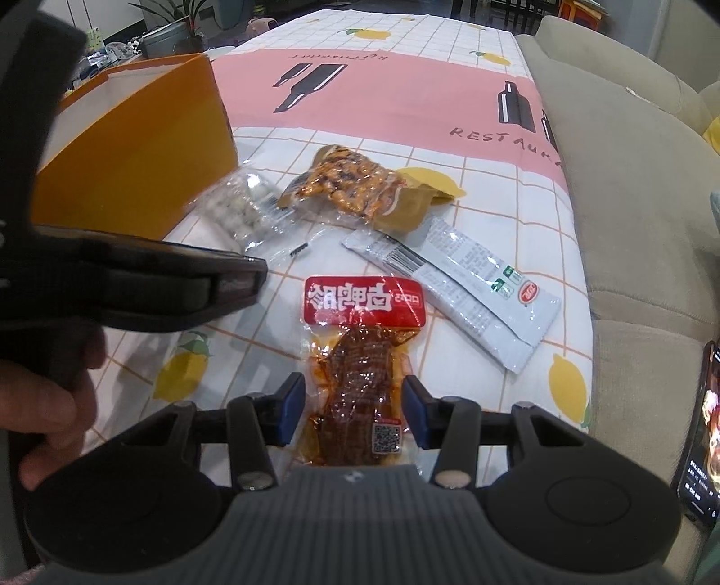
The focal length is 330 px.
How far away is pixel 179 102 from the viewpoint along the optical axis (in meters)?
0.18

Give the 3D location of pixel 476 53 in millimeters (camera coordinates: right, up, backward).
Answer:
(216, 450, -456)

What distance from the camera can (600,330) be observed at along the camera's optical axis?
201mm

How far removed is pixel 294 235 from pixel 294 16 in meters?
3.20

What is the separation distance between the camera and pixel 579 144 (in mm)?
305

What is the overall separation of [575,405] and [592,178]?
0.821 ft

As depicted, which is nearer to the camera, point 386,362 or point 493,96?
point 386,362

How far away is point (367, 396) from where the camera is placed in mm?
136

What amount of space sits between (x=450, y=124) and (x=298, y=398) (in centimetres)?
31.2

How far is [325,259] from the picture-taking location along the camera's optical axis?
0.22m

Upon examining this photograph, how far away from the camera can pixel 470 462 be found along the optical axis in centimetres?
6.3

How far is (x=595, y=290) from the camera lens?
21.4 cm

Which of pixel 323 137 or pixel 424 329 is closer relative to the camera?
pixel 424 329

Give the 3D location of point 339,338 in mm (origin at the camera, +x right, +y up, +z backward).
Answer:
(-8, -16, -155)

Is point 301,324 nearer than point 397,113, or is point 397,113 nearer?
point 301,324

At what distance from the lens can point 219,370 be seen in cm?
18.1

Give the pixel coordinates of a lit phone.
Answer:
(702, 428)

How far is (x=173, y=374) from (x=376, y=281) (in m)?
0.13
